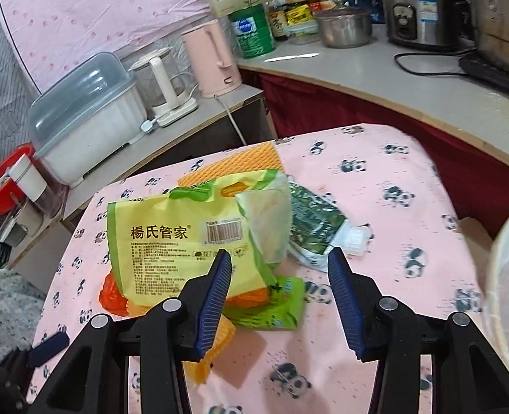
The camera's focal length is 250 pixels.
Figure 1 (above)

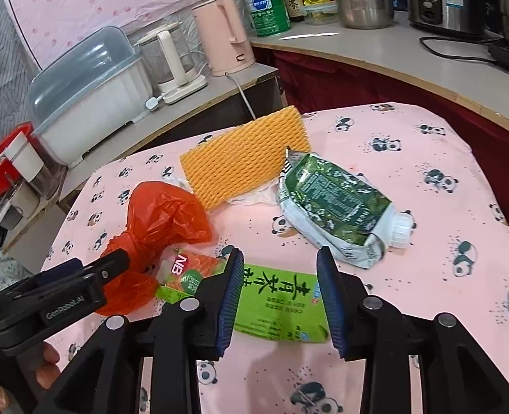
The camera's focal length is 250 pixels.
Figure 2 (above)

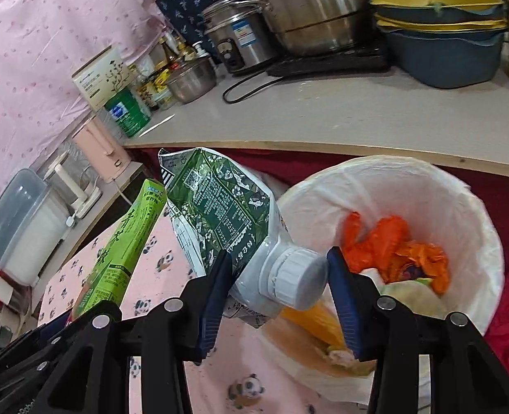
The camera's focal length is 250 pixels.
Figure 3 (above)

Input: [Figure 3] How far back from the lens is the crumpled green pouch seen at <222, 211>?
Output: 16.0 cm
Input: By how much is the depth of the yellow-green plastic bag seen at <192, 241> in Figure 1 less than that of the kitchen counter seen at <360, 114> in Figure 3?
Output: 10.8 cm
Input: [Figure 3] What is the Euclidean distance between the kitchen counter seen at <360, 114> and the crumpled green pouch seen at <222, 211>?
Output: 26.7 cm
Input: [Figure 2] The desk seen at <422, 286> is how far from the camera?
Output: 15.9 cm
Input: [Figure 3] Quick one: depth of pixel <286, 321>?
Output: 22.4 cm
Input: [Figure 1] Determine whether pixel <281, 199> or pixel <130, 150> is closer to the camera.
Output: pixel <281, 199>
